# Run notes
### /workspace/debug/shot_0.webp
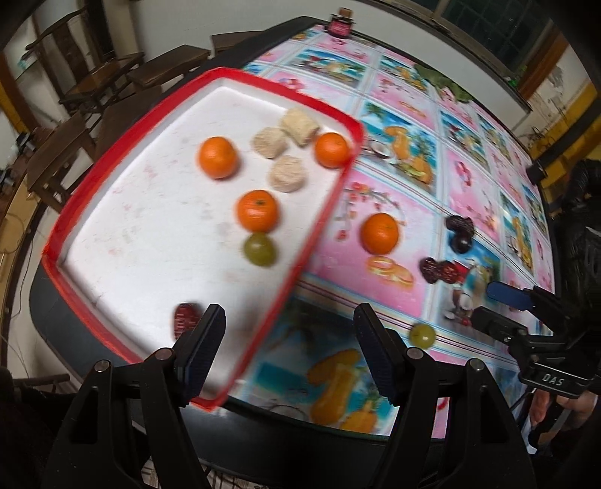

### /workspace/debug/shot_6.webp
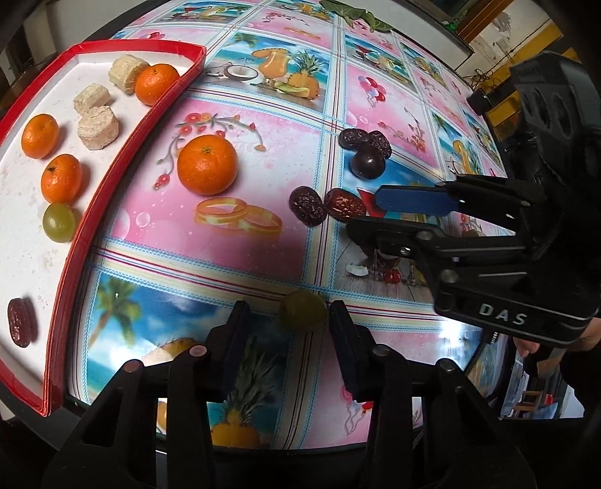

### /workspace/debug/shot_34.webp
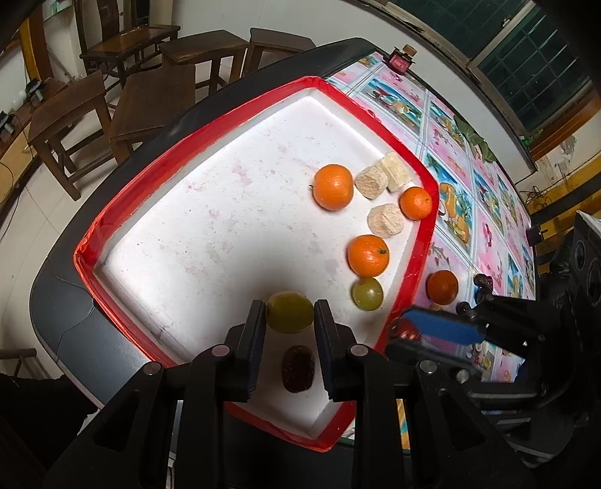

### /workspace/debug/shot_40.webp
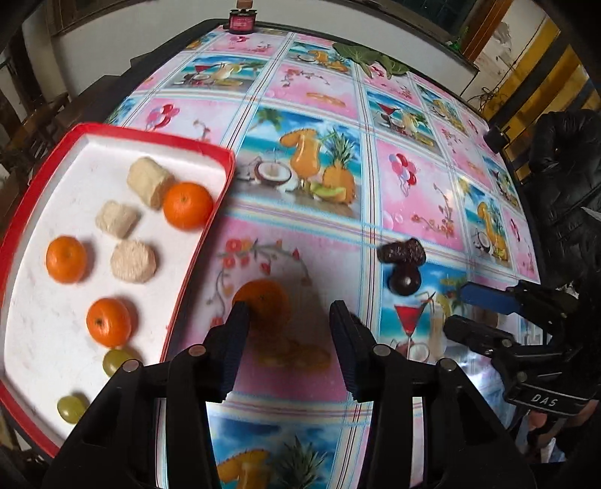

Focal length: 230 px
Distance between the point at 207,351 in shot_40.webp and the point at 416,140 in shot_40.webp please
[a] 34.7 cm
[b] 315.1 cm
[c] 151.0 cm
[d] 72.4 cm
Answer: [a] 34.7 cm
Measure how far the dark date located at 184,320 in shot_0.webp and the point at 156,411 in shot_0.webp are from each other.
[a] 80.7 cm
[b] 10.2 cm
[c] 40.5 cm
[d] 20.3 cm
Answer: [b] 10.2 cm
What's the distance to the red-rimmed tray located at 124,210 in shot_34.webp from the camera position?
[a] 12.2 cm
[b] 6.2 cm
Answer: [a] 12.2 cm
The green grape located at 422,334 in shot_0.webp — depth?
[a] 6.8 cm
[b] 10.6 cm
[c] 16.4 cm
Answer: [c] 16.4 cm
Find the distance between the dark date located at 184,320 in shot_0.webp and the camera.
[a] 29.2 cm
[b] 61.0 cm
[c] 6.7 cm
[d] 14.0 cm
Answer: [d] 14.0 cm
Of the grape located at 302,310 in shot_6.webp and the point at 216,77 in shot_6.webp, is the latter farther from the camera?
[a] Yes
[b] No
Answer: [a] Yes
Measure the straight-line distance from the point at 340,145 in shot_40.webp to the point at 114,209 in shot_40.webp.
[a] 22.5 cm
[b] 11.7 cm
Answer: [a] 22.5 cm
